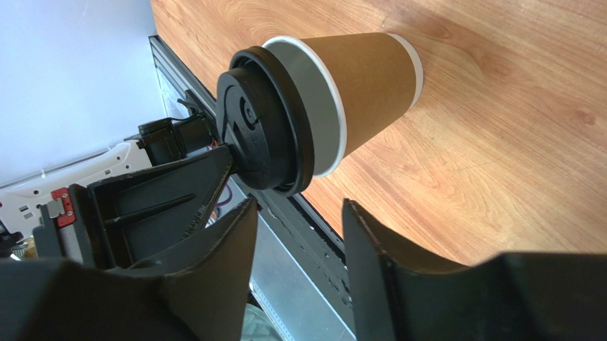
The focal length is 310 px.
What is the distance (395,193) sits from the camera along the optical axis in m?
0.279

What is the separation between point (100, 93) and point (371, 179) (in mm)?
738

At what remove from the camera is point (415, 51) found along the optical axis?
0.207m

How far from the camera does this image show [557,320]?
0.098 ft

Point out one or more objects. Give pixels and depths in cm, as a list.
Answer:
- cup [370,78]: 17.3 cm

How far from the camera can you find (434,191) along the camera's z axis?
0.799 ft

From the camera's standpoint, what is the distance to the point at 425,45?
0.661ft

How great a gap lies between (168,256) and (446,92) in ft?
0.642

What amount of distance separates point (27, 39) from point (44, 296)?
0.798 m

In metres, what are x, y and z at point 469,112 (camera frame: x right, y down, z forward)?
(0.110, -0.036, 0.196)

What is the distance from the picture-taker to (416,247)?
0.282ft

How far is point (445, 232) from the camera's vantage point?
251 mm

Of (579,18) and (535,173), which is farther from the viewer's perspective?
(535,173)

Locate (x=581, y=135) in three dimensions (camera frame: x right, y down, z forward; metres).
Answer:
(0.144, -0.017, 0.155)

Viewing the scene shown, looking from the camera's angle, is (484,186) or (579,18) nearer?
(579,18)

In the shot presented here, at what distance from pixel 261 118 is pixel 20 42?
0.718 metres

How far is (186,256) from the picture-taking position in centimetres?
7.7

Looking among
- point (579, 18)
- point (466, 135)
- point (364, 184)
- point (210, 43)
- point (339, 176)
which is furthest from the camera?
point (210, 43)
